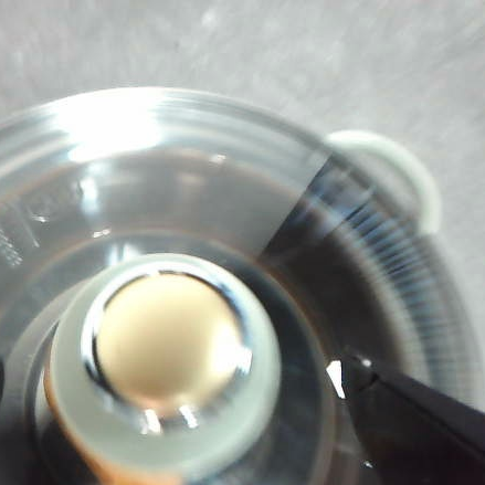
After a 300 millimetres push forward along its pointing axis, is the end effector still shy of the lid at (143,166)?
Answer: Nope.
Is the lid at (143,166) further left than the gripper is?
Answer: Yep.
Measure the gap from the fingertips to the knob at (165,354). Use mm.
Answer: 5 millimetres.
